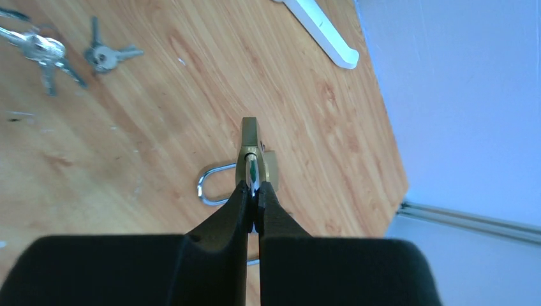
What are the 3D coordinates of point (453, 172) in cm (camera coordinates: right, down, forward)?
(39.5, 4.5, 58.1)

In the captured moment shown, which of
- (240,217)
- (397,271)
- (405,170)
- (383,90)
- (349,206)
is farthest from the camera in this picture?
(405,170)

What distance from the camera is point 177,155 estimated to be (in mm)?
295

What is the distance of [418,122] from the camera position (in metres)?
0.559

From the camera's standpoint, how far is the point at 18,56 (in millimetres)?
209

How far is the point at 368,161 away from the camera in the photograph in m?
0.552

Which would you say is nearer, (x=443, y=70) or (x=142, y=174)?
(x=142, y=174)

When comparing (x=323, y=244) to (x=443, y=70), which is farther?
(x=443, y=70)

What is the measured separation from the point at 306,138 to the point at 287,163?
5.6 centimetres

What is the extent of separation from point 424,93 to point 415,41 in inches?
4.01

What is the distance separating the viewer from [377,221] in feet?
1.949

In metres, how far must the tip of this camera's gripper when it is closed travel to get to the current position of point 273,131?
0.238

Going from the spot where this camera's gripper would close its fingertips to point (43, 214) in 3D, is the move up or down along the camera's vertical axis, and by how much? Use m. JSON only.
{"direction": "down", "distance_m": 0.032}

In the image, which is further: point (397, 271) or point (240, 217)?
point (240, 217)

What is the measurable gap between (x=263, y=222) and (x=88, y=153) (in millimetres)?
221

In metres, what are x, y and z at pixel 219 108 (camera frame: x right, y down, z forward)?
(-0.057, -0.051, 0.325)

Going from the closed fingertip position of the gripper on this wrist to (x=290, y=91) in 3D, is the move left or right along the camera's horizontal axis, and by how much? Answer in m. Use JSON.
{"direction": "right", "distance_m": 0.039}

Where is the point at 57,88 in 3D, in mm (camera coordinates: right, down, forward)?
(-175, -52, 225)

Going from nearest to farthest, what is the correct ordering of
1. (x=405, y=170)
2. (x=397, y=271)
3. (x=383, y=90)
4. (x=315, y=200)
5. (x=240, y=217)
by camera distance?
1. (x=397, y=271)
2. (x=240, y=217)
3. (x=315, y=200)
4. (x=383, y=90)
5. (x=405, y=170)

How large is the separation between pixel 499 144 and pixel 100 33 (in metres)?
0.619

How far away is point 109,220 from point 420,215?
2.277 feet

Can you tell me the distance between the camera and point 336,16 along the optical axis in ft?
1.504

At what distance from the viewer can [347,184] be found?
1.666 ft

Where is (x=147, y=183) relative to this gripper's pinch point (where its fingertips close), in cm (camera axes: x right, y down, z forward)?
(-11.6, 1.3, 12.7)

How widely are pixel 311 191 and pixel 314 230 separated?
6.8cm

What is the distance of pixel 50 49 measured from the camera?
219 millimetres

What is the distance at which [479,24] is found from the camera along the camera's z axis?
15.61 inches
